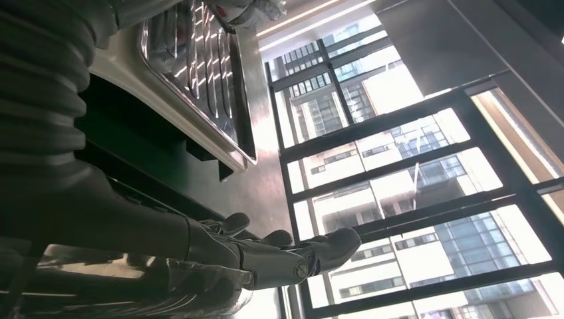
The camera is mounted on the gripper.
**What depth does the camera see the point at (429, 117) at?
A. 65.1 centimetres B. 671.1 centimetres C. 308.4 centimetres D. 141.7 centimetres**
C

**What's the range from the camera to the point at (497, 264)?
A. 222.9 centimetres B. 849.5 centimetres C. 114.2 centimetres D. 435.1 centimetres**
A

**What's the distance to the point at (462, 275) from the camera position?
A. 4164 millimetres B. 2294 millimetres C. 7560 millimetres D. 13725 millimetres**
B

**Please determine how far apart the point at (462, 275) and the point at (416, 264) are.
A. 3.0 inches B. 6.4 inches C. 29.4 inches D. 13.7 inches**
D

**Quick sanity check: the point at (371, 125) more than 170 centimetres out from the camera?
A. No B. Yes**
B

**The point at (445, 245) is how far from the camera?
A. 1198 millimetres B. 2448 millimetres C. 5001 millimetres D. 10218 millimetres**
B

